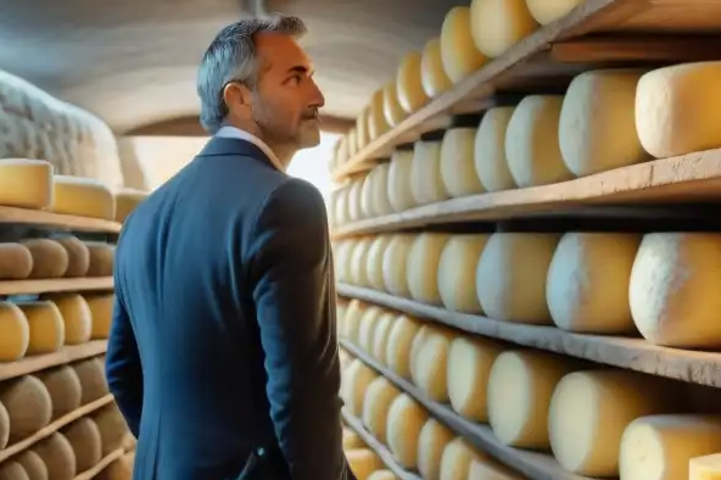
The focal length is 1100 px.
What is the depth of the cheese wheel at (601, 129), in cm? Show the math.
Opposite edges: (600, 69), (600, 172)
Physical size ≈ 17.9 cm
Size in pixels = 172 − 69 = 103 px
Distance from the camera = focal length × physical size ÷ size in pixels = 1100 × 17.9 ÷ 103 = 191.2 cm
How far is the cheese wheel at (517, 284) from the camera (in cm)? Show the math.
Opposite edges: (517, 232), (517, 322)
Physical size ≈ 19.6 cm
Size in pixels = 322 − 232 = 90 px
Distance from the camera = focal length × physical size ÷ size in pixels = 1100 × 19.6 ÷ 90 = 239.6 cm
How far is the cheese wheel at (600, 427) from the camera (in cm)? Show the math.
Opposite edges: (548, 409), (658, 409)
Physical size ≈ 20.7 cm
Size in pixels = 658 − 548 = 110 px
Distance from the camera = focal length × physical size ÷ size in pixels = 1100 × 20.7 ÷ 110 = 207.0 cm
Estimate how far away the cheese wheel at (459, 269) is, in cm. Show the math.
Opposite edges: (464, 234), (456, 312)
Physical size ≈ 19.9 cm
Size in pixels = √((464 − 456)² + (312 − 234)²) = 78 px
Distance from the camera = focal length × physical size ÷ size in pixels = 1100 × 19.9 ÷ 78 = 280.6 cm
